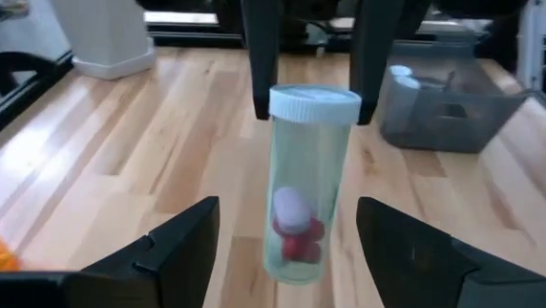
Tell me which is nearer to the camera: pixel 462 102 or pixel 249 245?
pixel 249 245

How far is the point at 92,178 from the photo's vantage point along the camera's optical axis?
331mm

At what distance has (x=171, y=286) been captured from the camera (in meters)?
0.064

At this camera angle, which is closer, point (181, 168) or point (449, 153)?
point (181, 168)

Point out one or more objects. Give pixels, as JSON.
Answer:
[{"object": "clear-green bottle", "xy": [304, 190]}]

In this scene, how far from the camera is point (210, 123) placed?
1.345 feet

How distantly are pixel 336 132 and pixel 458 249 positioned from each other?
0.145 ft

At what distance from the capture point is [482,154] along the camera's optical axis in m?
0.372

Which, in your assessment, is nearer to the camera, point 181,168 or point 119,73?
point 181,168

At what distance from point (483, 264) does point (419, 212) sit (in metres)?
0.266

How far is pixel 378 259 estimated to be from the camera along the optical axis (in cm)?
9.1

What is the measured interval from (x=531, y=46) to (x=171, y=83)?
571mm

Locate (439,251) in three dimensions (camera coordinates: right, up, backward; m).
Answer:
(0.036, -0.021, -0.067)

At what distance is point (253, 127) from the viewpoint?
1.327ft

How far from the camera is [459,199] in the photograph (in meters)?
0.319

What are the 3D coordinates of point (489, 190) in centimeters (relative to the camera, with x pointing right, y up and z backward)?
(22.9, -3.9, -32.9)

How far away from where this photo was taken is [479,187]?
0.332 m

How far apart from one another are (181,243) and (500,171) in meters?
0.394
